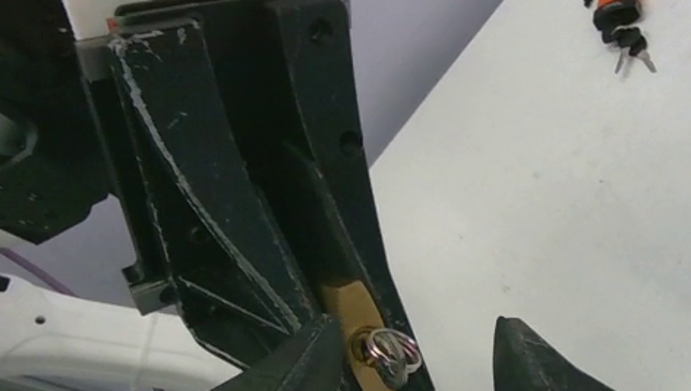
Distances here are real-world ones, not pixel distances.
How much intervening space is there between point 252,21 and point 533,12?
0.62 meters

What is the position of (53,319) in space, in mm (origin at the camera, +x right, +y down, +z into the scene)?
(-211, 92, 487)

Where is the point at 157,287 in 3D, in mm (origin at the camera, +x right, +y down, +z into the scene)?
(-60, 30, 212)

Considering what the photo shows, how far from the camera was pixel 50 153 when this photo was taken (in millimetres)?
271

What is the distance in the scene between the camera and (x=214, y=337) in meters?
0.21

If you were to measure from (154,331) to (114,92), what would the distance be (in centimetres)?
35.3

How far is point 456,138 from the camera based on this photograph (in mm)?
718

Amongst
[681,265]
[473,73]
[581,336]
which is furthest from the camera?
[473,73]

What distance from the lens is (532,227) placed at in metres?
0.58

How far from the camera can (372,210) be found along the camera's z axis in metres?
0.19

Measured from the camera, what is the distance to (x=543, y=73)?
66.9 centimetres

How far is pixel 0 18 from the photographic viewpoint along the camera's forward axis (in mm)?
228

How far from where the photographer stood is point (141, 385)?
0.51 metres

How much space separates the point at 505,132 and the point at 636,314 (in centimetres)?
26.0

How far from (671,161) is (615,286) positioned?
119 mm

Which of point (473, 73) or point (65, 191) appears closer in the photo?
point (65, 191)

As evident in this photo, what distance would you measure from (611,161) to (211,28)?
0.47 meters

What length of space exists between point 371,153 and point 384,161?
0.06 metres

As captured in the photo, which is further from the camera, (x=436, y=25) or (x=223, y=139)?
(x=436, y=25)

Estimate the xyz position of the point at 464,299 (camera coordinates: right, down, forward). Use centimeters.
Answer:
(11.5, 10.0, 59.8)

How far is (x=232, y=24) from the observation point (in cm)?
18.3

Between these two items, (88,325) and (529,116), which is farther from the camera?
(529,116)

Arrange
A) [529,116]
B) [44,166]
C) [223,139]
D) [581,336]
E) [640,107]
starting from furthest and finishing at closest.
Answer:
[529,116] > [640,107] > [581,336] > [44,166] > [223,139]
